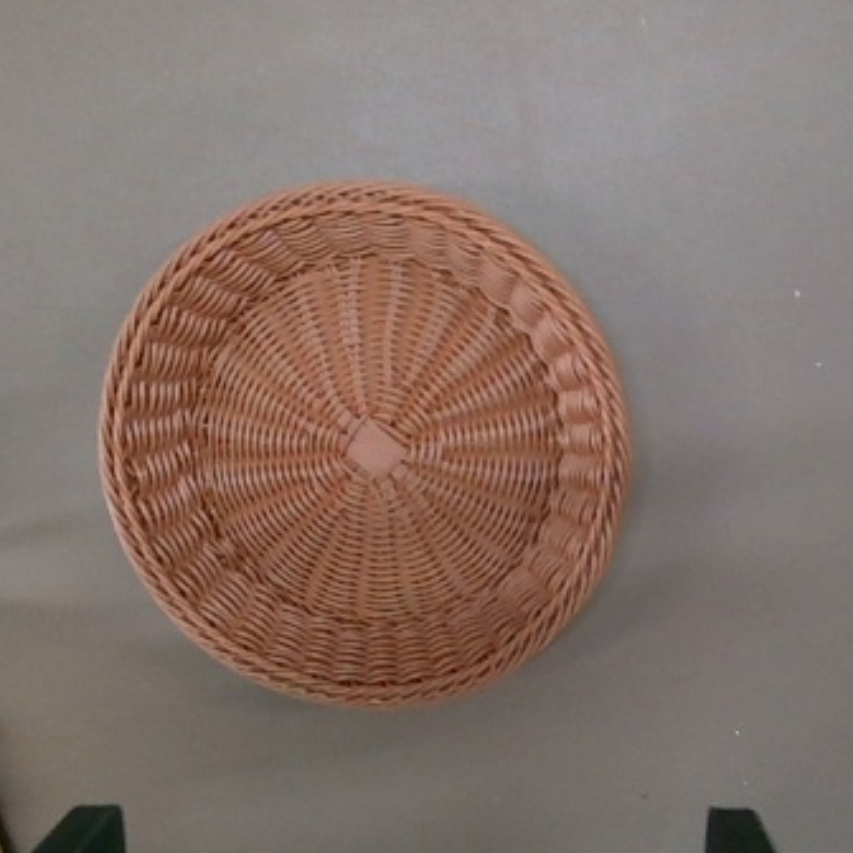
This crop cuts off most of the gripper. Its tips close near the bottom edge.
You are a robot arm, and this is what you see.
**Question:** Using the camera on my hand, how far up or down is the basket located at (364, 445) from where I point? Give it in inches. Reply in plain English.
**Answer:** About 0.7in up.

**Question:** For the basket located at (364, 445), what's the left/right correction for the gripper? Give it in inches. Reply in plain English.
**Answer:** It's 2.5in left.

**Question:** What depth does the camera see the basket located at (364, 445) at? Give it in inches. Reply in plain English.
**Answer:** Roughly 23.1in from the viewpoint.

